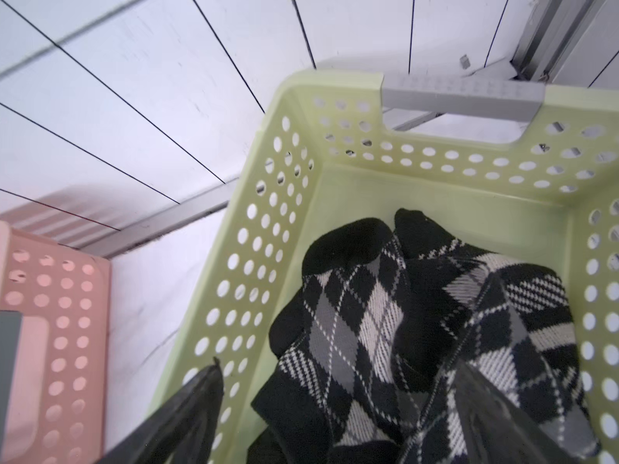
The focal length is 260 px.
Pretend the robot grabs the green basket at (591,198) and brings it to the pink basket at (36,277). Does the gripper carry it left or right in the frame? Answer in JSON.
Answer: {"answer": "left"}
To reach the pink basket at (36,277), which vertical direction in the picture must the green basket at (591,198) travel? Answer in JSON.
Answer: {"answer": "down"}
